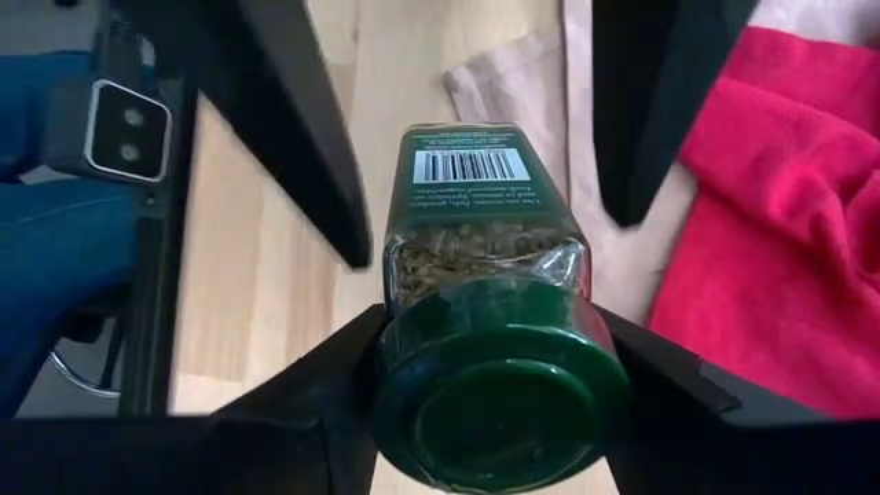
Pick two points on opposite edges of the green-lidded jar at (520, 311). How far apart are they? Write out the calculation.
True size ≈ 3.8 cm
Edges: (388, 304), (601, 316)
Apparent size = √((601 - 388)² + (316 - 304)²) = 213 px
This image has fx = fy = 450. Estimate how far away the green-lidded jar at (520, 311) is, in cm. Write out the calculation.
Distance from the camera = focal length · true size / apparent size = 450 · 3.8 / 213 = 8.0 cm
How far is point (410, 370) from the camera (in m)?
0.069
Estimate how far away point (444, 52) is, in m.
0.238
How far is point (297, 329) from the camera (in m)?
0.247
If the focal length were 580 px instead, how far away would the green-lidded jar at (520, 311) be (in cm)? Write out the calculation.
Distance from the camera = focal length · true size / apparent size = 580 · 3.8 / 213 = 10.3 cm
